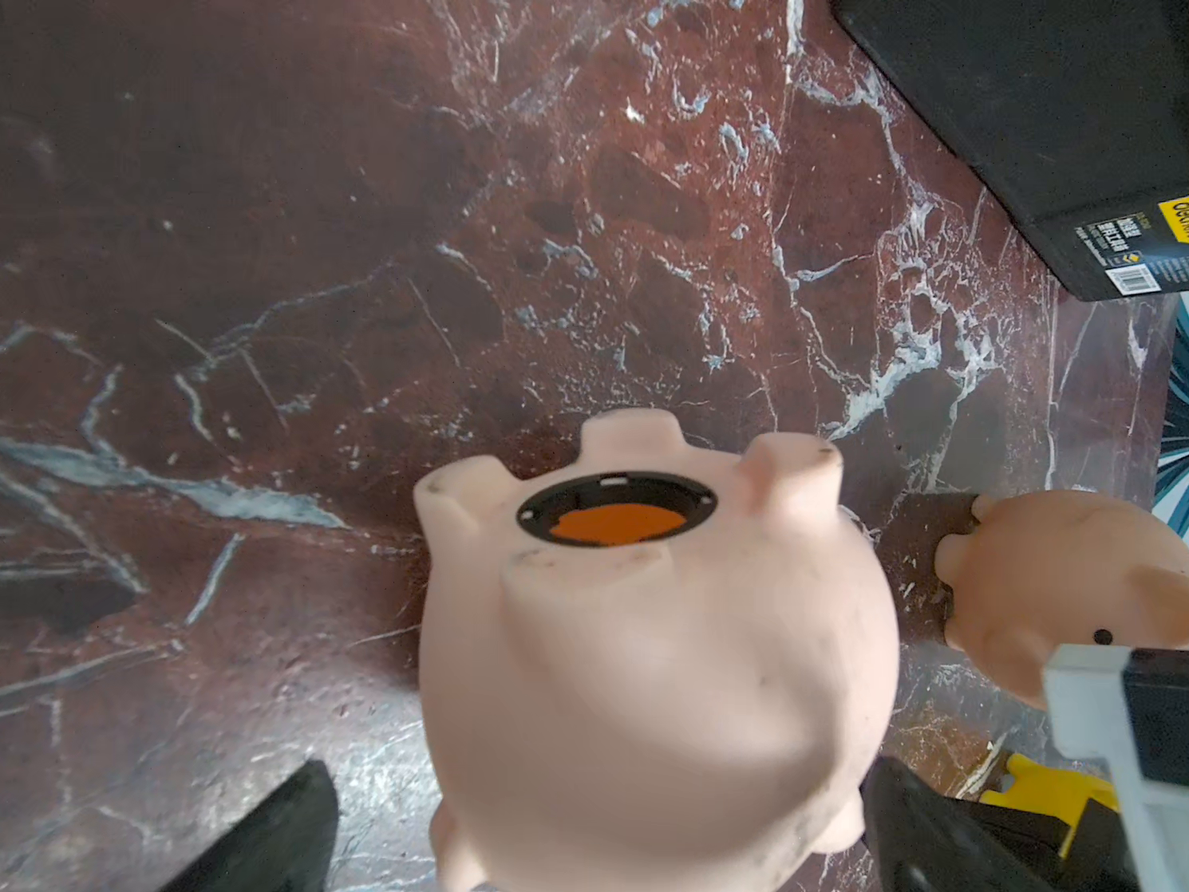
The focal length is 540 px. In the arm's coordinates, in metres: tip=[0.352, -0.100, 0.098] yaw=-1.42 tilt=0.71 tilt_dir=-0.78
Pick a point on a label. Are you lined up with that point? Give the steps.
Label: pixel (1187, 214)
Spot straight below the gripper: (445, 641)
Error right in the picture ≈ 0.379 m
Error up in the picture ≈ 0.170 m
Picture right, in the arm's axes = (cos(yaw), sin(yaw)) = (cos(-1.42), sin(-1.42)) = (0.150, -0.989)
Picture up, in the arm's axes = (-sin(yaw), cos(yaw)) = (0.989, 0.150)
Move = error right × picture right + error up × picture up = 0.379 × (0.150, -0.989) + 0.170 × (0.989, 0.150) = (0.225, -0.349) m
Target = tip + move = (0.352, -0.100) + (0.225, -0.349) = (0.577, -0.449) m
Distance to move = √(0.225² + (-0.349)²) = 0.415 m
Lined up (within 0.02 m)? 0.415 ≥ 0.02, so no
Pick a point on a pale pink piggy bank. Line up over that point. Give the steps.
Pale pink piggy bank: pixel (1071, 570)
Spot straight below the gripper: (445, 641)
Error right in the picture ≈ 0.283 m
Error up in the picture ≈ -0.004 m
Picture right, in the arm's axes = (cos(yaw), sin(yaw)) = (cos(-1.42), sin(-1.42)) = (0.150, -0.989)
Picture up, in the arm's axes = (-sin(yaw), cos(yaw)) = (0.989, 0.150)
Move = error right × picture right + error up × picture up = 0.283 × (0.150, -0.989) + (-0.004) × (0.989, 0.150) = (0.038, -0.280) m
Target = tip + move = (0.352, -0.100) + (0.038, -0.280) = (0.390, -0.380) m
Distance to move = √(0.038² + (-0.280)²) = 0.283 m
Already lined up (within 0.02 m)? 0.283 ≥ 0.02, so no
